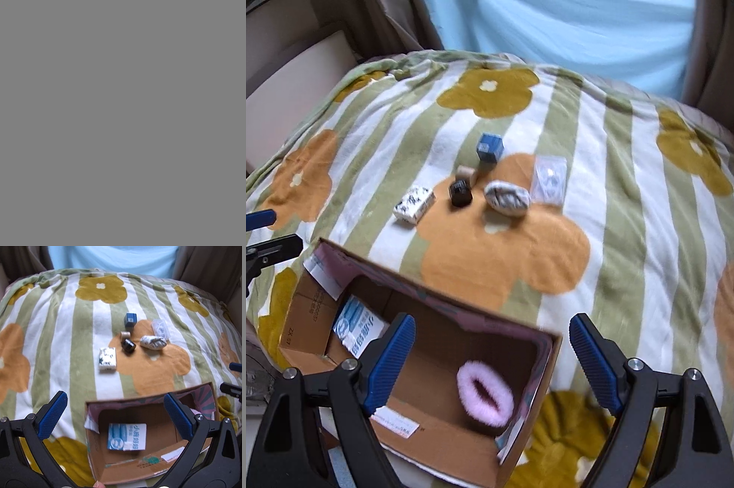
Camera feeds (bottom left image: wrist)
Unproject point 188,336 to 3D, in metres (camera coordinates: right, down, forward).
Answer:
(0.289, -0.125, 0.413)

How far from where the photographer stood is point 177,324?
0.445 meters

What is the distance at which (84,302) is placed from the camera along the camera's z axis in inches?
15.43

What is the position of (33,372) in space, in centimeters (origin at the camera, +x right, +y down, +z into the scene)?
(-27.3, 2.4, 28.2)

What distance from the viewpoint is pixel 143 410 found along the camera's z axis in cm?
28.7

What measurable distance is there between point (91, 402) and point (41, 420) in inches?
5.14

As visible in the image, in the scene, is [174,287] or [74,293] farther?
[174,287]

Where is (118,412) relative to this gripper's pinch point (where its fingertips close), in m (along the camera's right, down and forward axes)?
(0.001, 0.089, 0.144)

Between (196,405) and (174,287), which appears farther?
(174,287)

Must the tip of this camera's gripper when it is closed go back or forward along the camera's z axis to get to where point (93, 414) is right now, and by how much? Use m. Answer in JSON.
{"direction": "forward", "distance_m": 0.076}

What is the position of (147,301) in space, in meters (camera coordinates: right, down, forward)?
(0.130, -0.307, 0.467)

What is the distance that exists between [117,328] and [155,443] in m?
0.385

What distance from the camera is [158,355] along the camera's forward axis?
355 mm

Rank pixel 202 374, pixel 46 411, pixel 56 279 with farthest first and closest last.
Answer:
pixel 56 279
pixel 202 374
pixel 46 411

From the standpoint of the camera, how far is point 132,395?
0.298 m

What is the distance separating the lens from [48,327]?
1.056 feet

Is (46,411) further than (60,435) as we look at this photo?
No

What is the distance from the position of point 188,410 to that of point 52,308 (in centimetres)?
48.5

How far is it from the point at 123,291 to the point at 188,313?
14.12 inches

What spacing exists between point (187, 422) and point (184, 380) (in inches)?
12.48

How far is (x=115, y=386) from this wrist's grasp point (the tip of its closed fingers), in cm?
17.1

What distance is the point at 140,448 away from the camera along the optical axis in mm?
213

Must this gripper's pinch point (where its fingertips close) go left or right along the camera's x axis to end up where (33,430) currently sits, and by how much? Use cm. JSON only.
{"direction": "left", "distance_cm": 4.9}

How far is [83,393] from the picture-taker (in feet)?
0.922

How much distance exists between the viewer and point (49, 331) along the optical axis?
32.0 centimetres

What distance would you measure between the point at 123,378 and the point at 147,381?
2.73 inches

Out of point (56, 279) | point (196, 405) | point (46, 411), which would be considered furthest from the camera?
point (56, 279)
